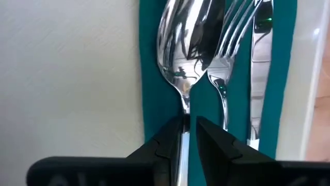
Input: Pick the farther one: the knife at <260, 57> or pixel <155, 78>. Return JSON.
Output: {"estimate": "knife at <260, 57>"}
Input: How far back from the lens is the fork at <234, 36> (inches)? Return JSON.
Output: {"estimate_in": 4.4}
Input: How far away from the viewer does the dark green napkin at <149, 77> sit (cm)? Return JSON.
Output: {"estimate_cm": 10.1}
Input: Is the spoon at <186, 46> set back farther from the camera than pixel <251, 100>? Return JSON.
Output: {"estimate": false}
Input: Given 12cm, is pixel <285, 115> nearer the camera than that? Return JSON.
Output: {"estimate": false}
